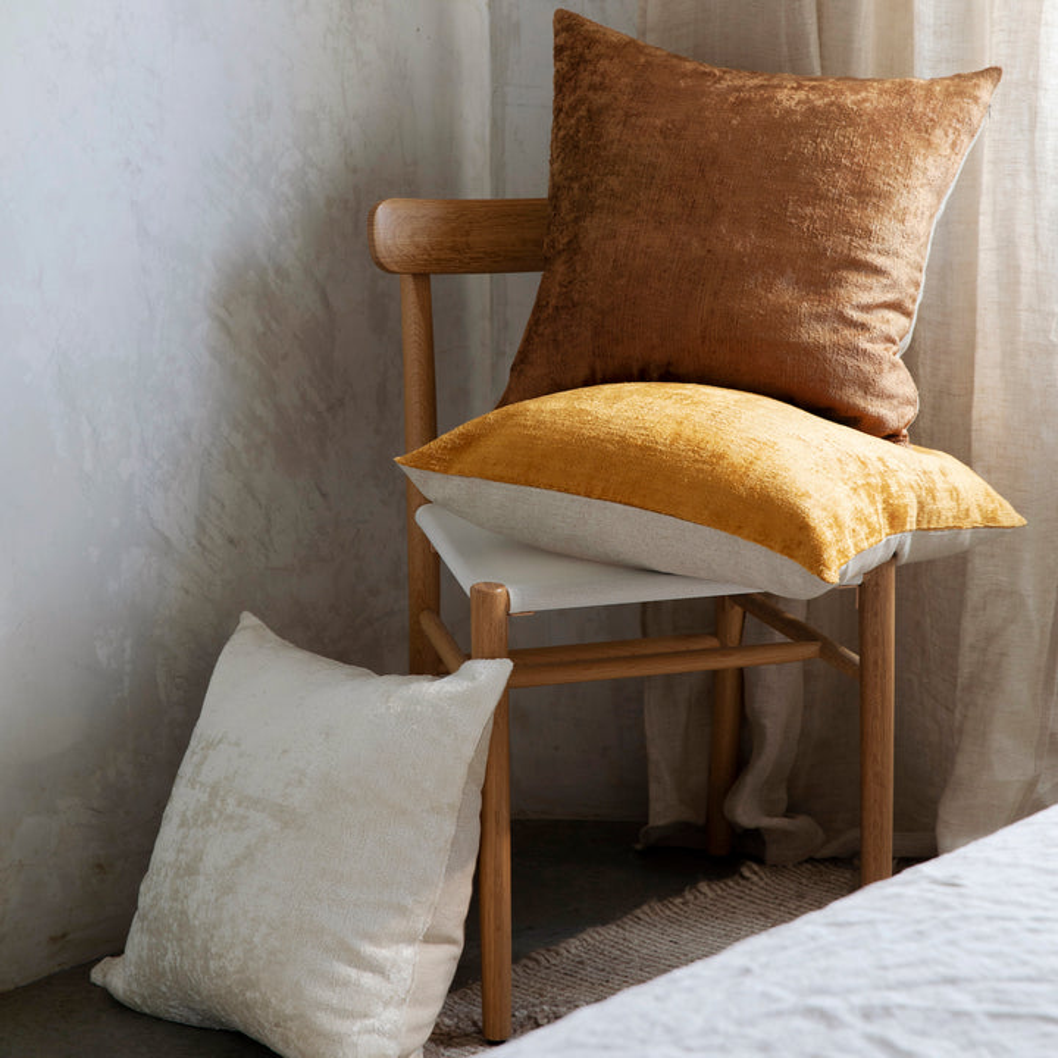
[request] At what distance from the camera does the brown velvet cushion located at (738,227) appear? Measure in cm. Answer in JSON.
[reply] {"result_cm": 191.1}
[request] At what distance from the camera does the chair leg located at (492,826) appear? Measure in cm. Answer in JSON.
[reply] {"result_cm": 186.0}
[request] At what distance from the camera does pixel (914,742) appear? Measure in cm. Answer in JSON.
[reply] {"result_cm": 228.9}
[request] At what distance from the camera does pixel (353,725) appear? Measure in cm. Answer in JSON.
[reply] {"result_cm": 182.3}
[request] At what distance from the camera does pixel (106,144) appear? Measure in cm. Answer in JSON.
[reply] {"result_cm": 196.8}
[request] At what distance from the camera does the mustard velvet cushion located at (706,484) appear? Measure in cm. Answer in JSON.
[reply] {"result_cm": 168.7}
